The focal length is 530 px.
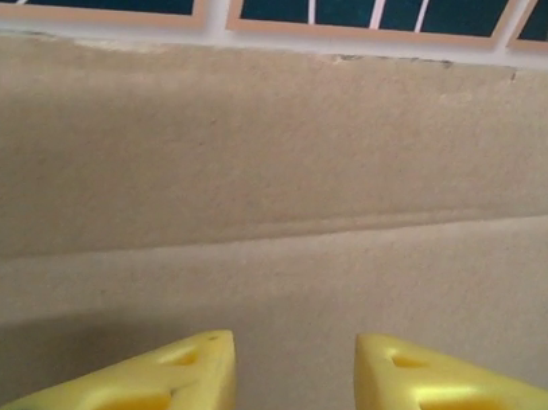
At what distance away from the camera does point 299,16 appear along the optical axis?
480 mm

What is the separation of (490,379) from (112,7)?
1.360 feet

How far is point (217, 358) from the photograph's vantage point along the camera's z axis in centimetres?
8.3

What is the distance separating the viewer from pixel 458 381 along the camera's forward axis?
74 millimetres

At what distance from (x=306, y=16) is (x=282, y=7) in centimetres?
2.8

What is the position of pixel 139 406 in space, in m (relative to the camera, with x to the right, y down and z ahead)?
(-0.018, 0.027, 0.075)

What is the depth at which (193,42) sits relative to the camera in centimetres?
45.7

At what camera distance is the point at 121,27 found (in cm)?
42.8

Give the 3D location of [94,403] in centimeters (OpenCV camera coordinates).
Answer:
(-2.3, 2.6, 7.2)

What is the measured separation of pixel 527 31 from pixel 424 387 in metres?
0.639

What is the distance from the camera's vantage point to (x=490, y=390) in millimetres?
73

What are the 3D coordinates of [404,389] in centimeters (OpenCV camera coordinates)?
(1.7, 2.4, 7.2)

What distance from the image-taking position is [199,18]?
44.6 centimetres

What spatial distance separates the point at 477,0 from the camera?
1.779ft

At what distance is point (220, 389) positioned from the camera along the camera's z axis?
7.9 centimetres
